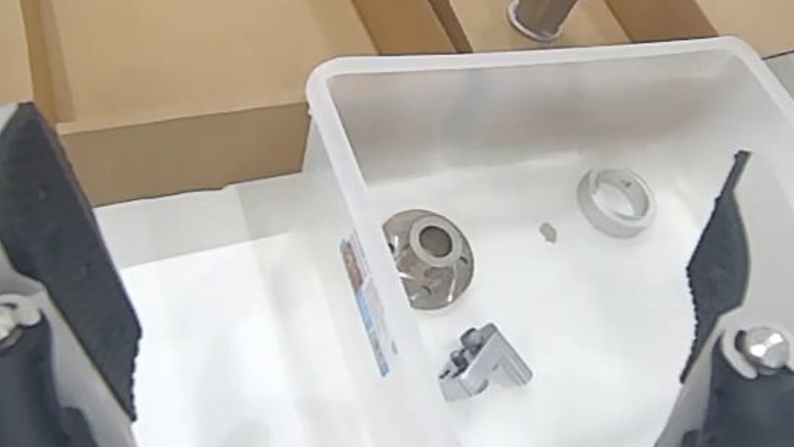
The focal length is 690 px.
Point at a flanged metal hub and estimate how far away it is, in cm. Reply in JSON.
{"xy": [433, 257], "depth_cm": 37.4}
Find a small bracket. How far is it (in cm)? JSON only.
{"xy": [484, 361], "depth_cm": 34.8}
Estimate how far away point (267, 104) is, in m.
0.33
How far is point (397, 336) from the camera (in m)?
0.27
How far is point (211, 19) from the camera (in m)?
0.45
